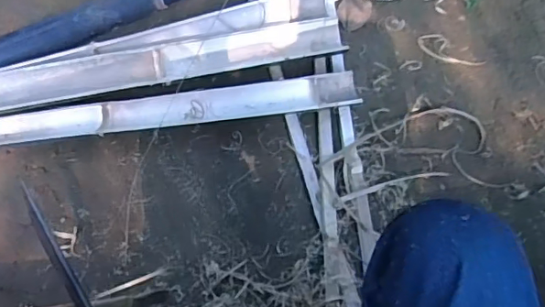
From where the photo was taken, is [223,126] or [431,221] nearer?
[431,221]

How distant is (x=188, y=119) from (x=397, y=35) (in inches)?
22.19

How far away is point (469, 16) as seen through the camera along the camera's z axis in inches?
52.13

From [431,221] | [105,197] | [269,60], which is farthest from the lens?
[269,60]

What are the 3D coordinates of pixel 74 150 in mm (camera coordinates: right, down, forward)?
(-439, -6, 1113)

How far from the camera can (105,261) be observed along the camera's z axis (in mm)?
1018

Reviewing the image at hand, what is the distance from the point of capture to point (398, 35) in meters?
1.284

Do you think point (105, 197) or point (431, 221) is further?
point (105, 197)

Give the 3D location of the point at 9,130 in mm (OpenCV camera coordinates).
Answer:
(-589, -51, 1112)

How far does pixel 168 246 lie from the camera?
40.79 inches

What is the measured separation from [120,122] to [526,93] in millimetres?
943

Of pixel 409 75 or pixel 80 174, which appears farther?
pixel 409 75

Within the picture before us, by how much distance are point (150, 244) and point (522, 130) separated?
853 mm

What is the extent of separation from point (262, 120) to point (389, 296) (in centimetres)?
74.6

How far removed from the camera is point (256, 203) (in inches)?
42.83

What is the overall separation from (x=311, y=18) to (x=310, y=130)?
0.301 meters

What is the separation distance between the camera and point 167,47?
1.153m

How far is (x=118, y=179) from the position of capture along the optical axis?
1.094m

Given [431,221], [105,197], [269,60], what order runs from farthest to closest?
[269,60] > [105,197] > [431,221]

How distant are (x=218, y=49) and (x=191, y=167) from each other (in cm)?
28.5

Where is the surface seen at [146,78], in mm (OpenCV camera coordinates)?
(-290, -172, 1148)

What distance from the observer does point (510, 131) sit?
1.193m

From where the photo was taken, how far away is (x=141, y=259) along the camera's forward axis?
40.36 inches
